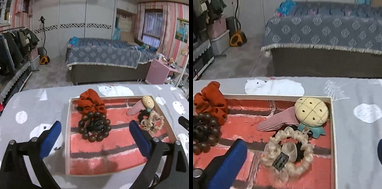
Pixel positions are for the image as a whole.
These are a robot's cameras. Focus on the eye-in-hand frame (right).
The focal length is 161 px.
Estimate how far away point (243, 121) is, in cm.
30.5
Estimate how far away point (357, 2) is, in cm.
290.5
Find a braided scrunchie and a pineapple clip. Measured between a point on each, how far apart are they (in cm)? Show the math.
Braided scrunchie: pixel (289, 153), depth: about 22.0 cm
Pineapple clip: pixel (311, 111), depth: about 27.3 cm
Gap across the image: about 6.5 cm
Depth gap = 27.3 - 22.0 = 5.3 cm
Total distance = sqrt(gap across the image^2 + depth gap^2) = sqrt(6.5^2 + 5.3^2) = 8.4 cm
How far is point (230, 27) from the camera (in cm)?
273.4
